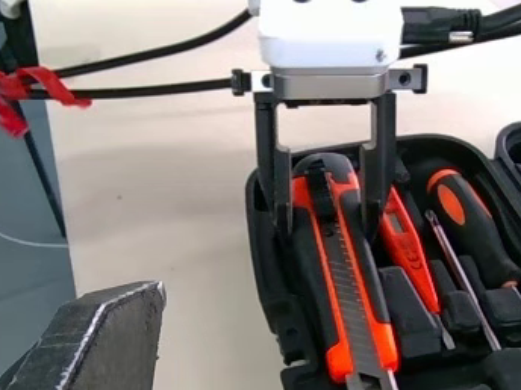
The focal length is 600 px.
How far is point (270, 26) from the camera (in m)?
0.193
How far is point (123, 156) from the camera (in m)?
0.371
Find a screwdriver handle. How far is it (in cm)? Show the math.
Pixel: (456, 203)
Opposite edges: (453, 240), (493, 218)
Size in pixels = √((493 - 453)² + (240 - 218)²) = 46 px
Actual size ≈ 2.3 cm
Depth = focal length · actual size / size in pixels = 600 · 2.3 / 46 = 30.0 cm
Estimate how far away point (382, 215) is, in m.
0.306
